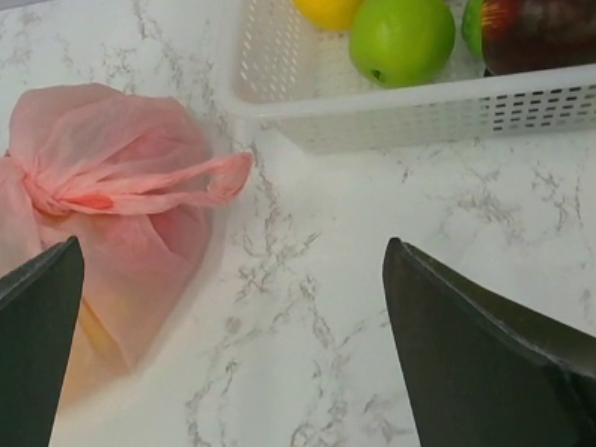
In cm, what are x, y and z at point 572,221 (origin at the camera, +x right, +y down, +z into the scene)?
(18.3, -0.2, 41.5)

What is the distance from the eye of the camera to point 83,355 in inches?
15.97

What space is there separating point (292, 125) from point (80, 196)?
0.159 metres

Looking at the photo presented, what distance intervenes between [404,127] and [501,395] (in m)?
0.350

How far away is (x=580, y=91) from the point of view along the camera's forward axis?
0.377 meters

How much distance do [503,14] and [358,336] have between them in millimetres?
225

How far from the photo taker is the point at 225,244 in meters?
0.475

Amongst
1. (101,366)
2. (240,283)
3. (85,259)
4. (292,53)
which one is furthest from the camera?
(292,53)

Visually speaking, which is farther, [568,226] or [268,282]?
[268,282]

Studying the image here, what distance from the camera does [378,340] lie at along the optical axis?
1.342 feet

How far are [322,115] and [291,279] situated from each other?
0.428ft

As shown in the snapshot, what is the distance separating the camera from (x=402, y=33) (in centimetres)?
43.1

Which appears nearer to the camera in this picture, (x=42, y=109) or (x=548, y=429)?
(x=548, y=429)

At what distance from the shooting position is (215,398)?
41.7 cm

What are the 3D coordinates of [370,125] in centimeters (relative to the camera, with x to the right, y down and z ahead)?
(5.1, -7.0, 42.2)

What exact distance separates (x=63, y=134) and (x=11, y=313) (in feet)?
1.086

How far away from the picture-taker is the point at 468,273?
0.416 metres

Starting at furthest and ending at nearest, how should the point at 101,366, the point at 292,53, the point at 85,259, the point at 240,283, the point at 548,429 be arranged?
the point at 292,53, the point at 240,283, the point at 101,366, the point at 85,259, the point at 548,429

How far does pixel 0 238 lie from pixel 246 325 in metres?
0.182

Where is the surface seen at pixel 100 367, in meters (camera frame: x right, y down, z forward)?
(-0.142, 0.103, 0.418)

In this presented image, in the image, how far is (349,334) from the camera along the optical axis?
1.364ft

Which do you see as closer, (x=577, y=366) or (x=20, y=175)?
(x=577, y=366)

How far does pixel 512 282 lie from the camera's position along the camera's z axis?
1.333ft
